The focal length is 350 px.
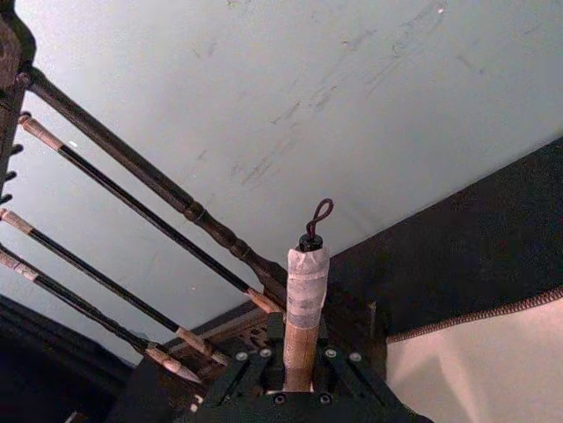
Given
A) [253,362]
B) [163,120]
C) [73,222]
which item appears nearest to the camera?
[253,362]

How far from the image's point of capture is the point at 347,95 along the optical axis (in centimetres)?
33.5

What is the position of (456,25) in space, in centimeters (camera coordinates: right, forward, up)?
(14.2, 27.4, 14.9)

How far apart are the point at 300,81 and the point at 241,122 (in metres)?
0.083

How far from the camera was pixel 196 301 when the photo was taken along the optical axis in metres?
0.678

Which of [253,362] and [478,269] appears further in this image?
[478,269]

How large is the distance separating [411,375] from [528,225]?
0.150 m

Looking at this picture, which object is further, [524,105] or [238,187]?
[238,187]

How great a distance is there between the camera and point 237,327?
1.039ft

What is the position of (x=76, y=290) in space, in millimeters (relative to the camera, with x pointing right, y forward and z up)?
(-462, 780, -178)

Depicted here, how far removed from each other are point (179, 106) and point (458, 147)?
0.300m

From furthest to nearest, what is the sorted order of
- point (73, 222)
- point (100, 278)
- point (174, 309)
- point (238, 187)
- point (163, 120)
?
1. point (174, 309)
2. point (73, 222)
3. point (238, 187)
4. point (163, 120)
5. point (100, 278)

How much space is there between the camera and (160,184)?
0.223 m

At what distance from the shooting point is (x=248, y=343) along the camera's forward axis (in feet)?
1.095

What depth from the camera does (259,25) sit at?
0.312m

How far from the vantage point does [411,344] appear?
0.929 ft

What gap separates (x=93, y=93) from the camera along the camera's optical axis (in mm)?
409

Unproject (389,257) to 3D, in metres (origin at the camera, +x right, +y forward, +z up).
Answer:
(0.120, 0.381, -0.051)

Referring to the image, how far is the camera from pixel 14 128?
0.237 meters

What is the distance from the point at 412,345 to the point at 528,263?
107mm

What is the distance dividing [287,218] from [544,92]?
29.7 cm

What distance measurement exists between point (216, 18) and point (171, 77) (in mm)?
85

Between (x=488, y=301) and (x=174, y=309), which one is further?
(x=174, y=309)
